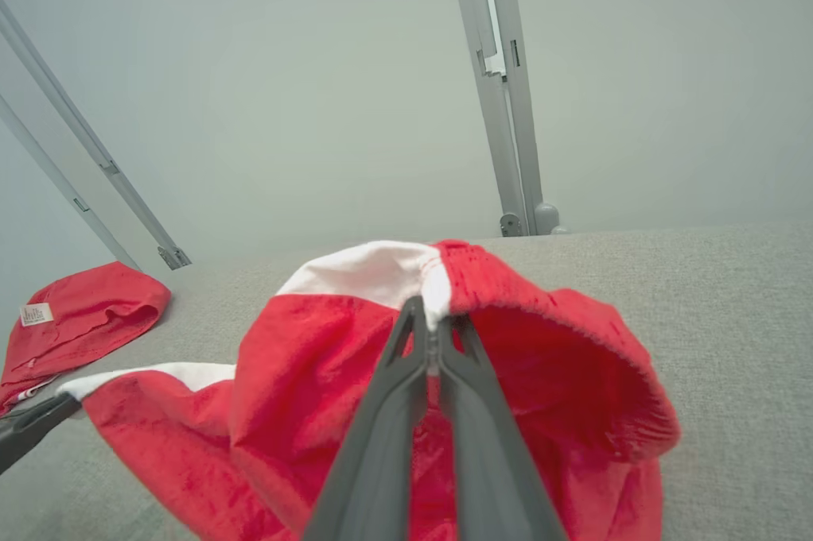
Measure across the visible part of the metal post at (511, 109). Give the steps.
Real span ≈ 7.3 cm
Edge pixels: (483, 116), (531, 106)
Span in pixels = √((531 - 483)² + (116 - 106)²) = 49 px
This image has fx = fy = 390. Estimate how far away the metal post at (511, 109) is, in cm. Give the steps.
Distance from the camera = focal length × real span / span in pixels = 390 × 7.3 / 49 = 58.1 cm
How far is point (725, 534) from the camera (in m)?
0.16
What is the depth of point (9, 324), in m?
0.81
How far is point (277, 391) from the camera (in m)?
0.14
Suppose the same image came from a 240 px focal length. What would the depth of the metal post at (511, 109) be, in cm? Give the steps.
Distance from the camera = focal length × real span / span in pixels = 240 × 7.3 / 49 = 35.8 cm
